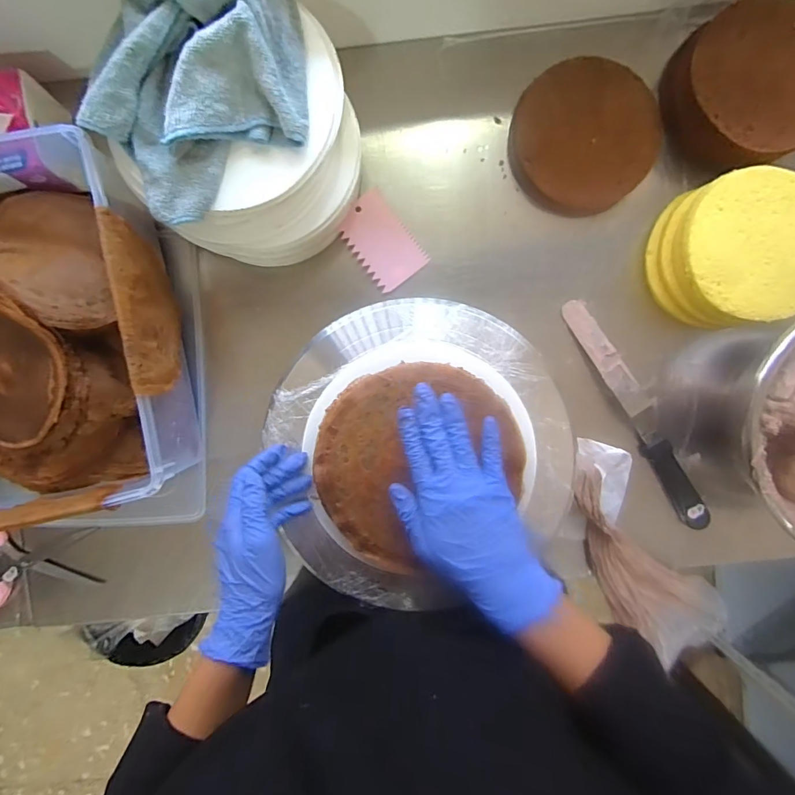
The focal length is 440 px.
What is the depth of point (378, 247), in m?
0.54
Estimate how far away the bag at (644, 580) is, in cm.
52.1
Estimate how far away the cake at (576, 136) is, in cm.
51.7
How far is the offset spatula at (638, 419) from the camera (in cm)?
53.2
